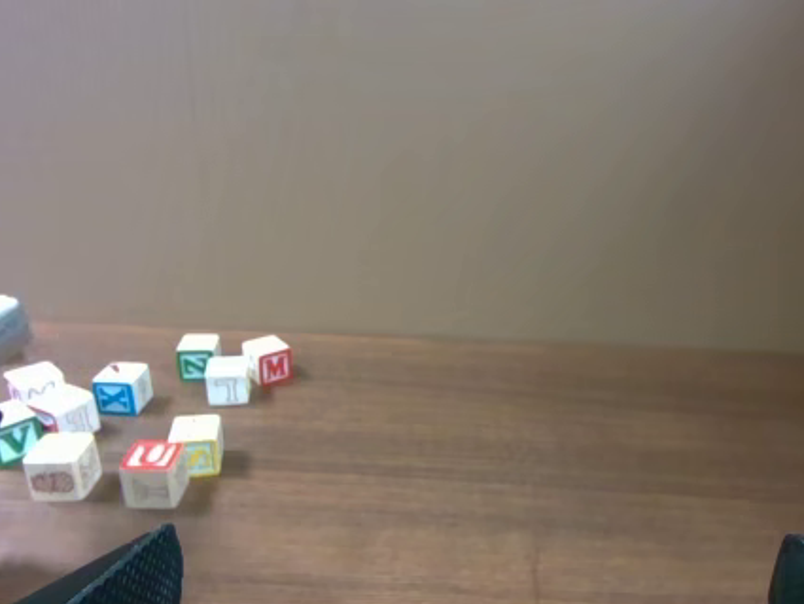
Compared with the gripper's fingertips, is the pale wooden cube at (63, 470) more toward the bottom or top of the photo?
top
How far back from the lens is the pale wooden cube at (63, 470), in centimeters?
36.9 centimeters
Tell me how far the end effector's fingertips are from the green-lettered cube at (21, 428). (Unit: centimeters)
43.4 centimeters
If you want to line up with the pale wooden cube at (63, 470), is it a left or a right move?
left
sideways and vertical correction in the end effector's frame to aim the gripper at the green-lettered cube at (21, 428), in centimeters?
left 30.5 centimeters, then down 15.1 centimeters
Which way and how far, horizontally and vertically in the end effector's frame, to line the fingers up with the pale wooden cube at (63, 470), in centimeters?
left 25.2 centimeters, then down 15.5 centimeters
